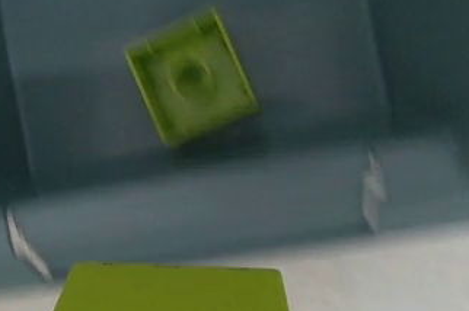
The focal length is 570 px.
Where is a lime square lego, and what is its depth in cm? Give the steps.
Position in the image: (194, 86)
Edges: (145, 98), (238, 58)
Span in the image = sqrt((238 - 145)**2 + (98 - 58)**2) = 101 px
Actual span ~ 3.2 cm
Depth = focal length * actual span / span in the image = 570 * 3.2 / 101 = 18.1 cm
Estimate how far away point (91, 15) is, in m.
0.21
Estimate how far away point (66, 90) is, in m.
0.21
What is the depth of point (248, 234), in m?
0.14
